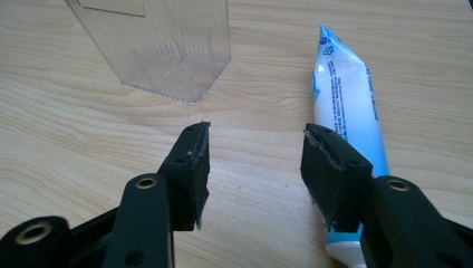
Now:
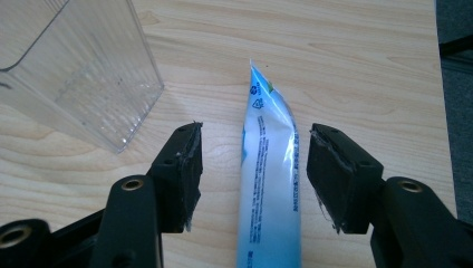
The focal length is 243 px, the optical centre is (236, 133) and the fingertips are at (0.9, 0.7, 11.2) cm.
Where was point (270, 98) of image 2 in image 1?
[339, 46]
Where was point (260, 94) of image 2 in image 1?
[330, 42]
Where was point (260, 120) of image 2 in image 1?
[330, 64]
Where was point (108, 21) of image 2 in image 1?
out of view
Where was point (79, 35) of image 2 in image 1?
out of view
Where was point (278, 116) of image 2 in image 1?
[348, 58]
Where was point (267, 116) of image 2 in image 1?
[337, 59]
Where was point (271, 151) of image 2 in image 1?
[345, 83]
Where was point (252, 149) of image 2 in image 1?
[325, 87]
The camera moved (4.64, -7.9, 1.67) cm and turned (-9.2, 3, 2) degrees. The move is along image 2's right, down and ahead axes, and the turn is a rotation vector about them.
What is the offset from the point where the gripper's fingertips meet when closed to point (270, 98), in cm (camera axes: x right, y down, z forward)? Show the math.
In image 1: (339, 46)
Lens distortion: small
Corrected for the turn = (339, 46) rotated by (9.2, -3, -2) degrees = (327, -2)
Parallax in y = -2 - 98 = -100 px
Pixels from centre = -2 - 133 = -135 px
Depth = (focal length · move down - pixels from centre · move ahead) / parallax = (243 · (-7.9) - (-135) · 1.67) / (-100) = (-1919.7 - (-225.45)) / (-100) = -1694.25 / (-100) = 16.9 cm
Right of the camera = (x - centre x) · depth / focal length = (270 - 236) · 16.9 / 243 = 2.4 cm
Down from the camera = (y - centre y) · depth / focal length = (98 - 133) · 16.9 / 243 = -2.4 cm
From the fingertips = (right, down, depth) - fingertips = (2.4, -2.4, 16.9) - (0.9, 0.7, 11.2) = (1.5, -3.1, 5.7) cm
Between the fingers? no
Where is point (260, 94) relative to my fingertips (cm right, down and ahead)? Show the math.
In image 1: (330, 42)
Lens distortion: small
Corrected for the turn = (330, 42) rotated by (9.2, -3, -2) degrees = (318, -7)
Parallax in y = -7 - 94 = -101 px
Pixels from centre = -7 - 133 = -140 px
Depth = (focal length · move down - pixels from centre · move ahead) / parallax = (243 · (-7.9) - (-140) · 1.67) / (-101) = (-1919.7 - (-233.8)) / (-101) = -1685.9 / (-101) = 16.7 cm
Right of the camera = (x - centre x) · depth / focal length = (260 - 236) · 16.7 / 243 = 1.6 cm
Down from the camera = (y - centre y) · depth / focal length = (94 - 133) · 16.7 / 243 = -2.7 cm
From the fingertips = (right, down, depth) - fingertips = (1.6, -2.7, 16.7) - (0.9, 0.7, 11.2) = (0.7, -3.4, 5.5) cm
Between the fingers? no
